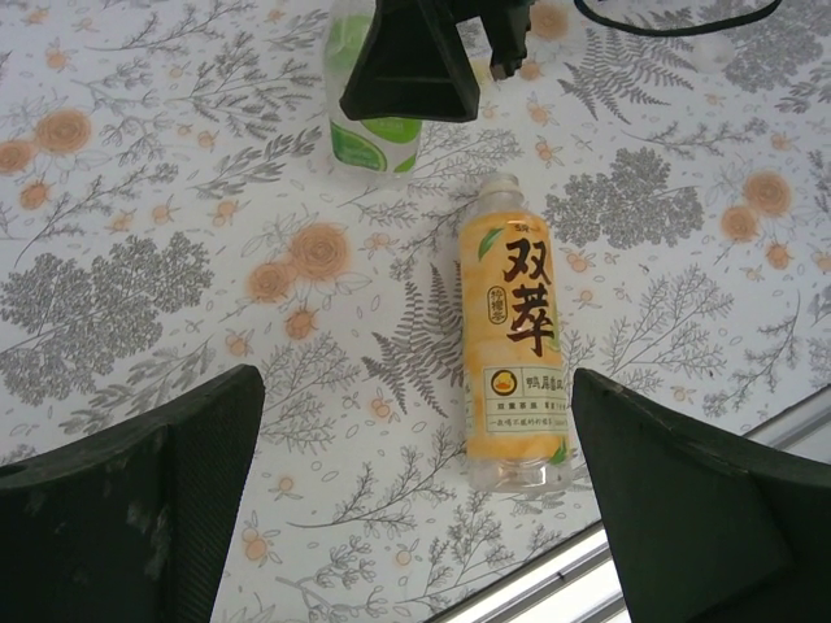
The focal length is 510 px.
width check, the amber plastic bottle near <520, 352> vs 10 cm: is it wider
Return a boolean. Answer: false
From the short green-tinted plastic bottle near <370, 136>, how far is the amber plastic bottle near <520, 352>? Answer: about 16.6 cm
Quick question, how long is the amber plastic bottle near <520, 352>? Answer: about 21.1 cm
